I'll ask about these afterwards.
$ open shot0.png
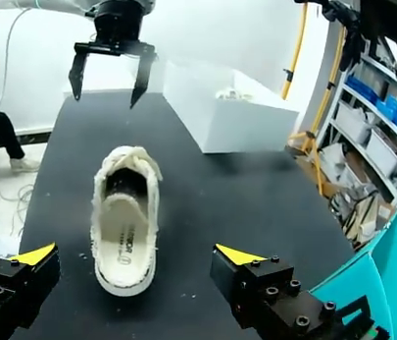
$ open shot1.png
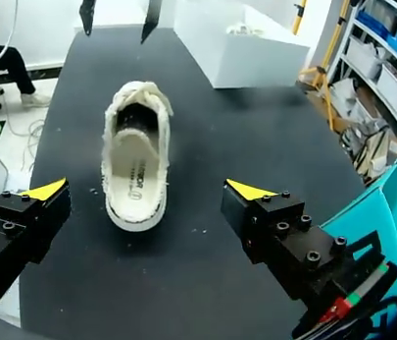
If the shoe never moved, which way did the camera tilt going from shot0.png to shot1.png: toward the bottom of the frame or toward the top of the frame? toward the bottom of the frame
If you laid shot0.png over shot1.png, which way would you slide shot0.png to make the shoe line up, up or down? up
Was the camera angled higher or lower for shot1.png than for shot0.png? lower
